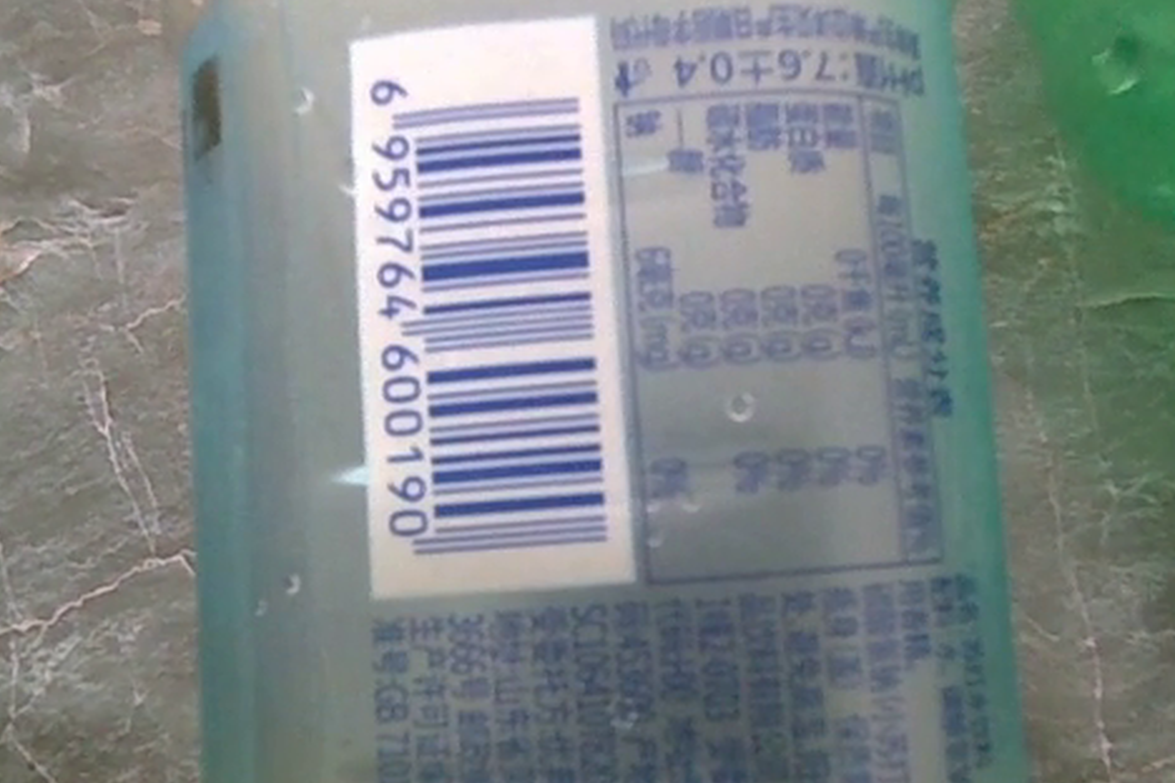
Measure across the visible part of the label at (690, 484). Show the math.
Actual span ≈ 5.0 cm
Endpoints: (196, 507), (996, 470)
Apparent span = √((996 - 196)² + (507 - 470)²) = 801 px
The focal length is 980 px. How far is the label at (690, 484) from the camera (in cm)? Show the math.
Depth = focal length × actual span / apparent span = 980 × 5.0 / 801 = 6.1 cm
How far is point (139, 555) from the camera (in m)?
0.117
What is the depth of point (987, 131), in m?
0.112
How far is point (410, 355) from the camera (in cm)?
5.8
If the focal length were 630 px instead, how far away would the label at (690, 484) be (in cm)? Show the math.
Depth = focal length × actual span / apparent span = 630 × 5.0 / 801 = 3.9 cm
